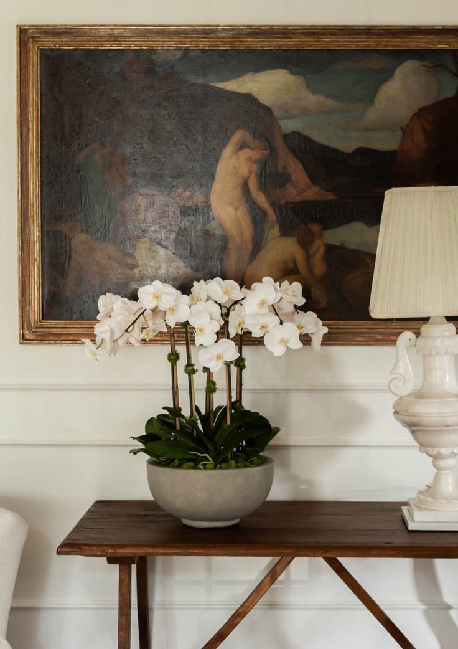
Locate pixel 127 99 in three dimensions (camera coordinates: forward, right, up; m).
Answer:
(2.27, -0.35, 0.78)

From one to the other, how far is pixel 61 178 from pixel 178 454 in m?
1.06

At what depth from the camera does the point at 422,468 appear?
229 cm

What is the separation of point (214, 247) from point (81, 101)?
2.25 ft

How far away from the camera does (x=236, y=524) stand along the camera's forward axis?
1.96 meters

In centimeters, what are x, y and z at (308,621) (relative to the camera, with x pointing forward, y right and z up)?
(229, 28, -103)

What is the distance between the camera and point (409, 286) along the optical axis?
179 centimetres

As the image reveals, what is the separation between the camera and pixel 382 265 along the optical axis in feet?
6.06

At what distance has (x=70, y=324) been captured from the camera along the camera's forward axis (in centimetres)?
226

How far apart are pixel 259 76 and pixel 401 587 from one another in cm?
183

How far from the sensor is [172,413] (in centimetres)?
192

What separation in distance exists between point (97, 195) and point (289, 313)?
815 mm

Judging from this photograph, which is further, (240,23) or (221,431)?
(240,23)

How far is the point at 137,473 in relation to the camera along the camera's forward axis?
7.56 feet

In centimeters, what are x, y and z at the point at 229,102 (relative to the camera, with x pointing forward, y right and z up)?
(227, 0, 76)

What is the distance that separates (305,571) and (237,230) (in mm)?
1212

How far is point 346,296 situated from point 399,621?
3.73 ft

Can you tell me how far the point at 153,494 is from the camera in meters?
1.92

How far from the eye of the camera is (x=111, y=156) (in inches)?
89.5

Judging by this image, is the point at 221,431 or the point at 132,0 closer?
the point at 221,431

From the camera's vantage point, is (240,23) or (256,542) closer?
(256,542)
